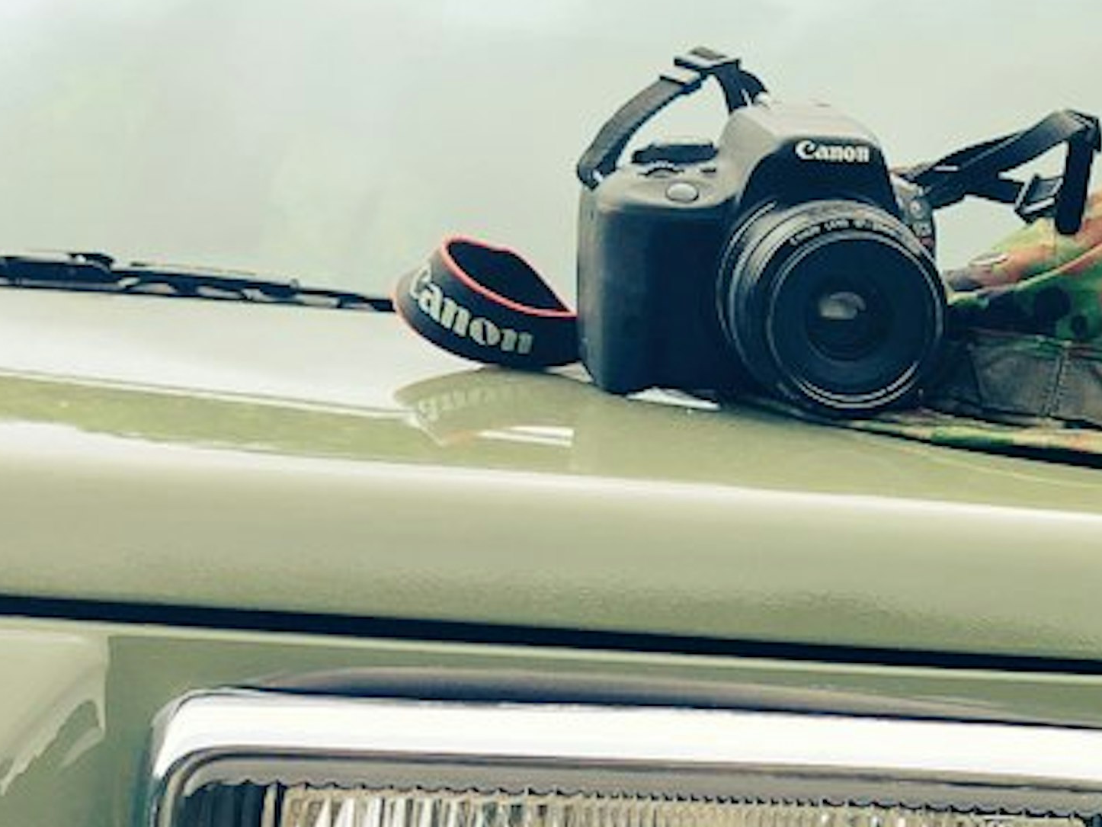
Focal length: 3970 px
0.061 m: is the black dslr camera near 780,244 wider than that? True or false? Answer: true
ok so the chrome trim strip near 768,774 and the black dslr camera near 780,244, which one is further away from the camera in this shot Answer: Looks like the black dslr camera.
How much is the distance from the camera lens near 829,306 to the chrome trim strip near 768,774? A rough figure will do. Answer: Around 0.3 m, point to point.
